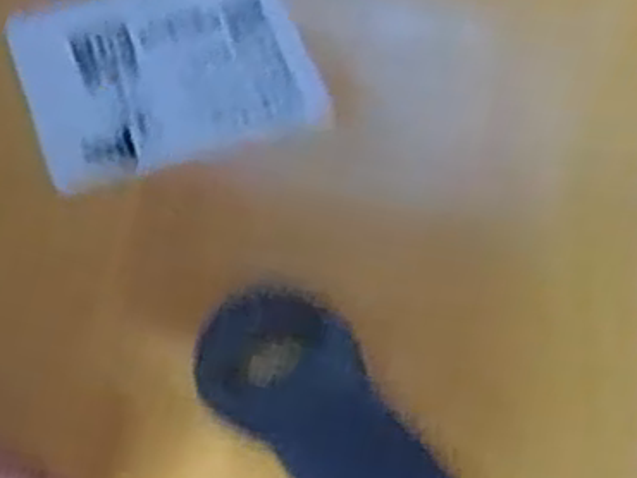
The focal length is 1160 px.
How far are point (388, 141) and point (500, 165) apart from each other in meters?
0.054

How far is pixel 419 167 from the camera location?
1.837ft

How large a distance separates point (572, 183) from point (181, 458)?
1.213 feet

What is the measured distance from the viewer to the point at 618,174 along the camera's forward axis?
0.521 m

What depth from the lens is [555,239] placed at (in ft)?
1.822

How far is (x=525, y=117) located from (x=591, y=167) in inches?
1.49

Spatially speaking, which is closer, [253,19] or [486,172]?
[253,19]

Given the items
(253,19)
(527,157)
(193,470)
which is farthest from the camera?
(527,157)

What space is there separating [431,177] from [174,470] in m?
0.377

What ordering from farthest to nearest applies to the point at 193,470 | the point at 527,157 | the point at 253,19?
the point at 527,157 > the point at 253,19 > the point at 193,470

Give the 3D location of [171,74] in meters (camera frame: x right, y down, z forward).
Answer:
(-0.032, -0.035, 0.250)

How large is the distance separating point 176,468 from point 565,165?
1.198 feet

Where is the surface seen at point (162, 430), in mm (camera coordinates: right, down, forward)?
(-27, 34, 202)

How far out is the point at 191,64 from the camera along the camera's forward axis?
25.2 centimetres

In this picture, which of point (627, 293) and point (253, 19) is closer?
point (253, 19)

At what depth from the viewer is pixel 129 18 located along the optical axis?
259mm

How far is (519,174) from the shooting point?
0.542 m

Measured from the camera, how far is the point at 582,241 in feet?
1.805

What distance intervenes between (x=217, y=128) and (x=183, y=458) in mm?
74

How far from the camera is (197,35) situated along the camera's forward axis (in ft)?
0.843

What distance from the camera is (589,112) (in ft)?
1.661

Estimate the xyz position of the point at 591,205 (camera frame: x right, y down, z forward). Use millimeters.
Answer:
(127, -16, 538)
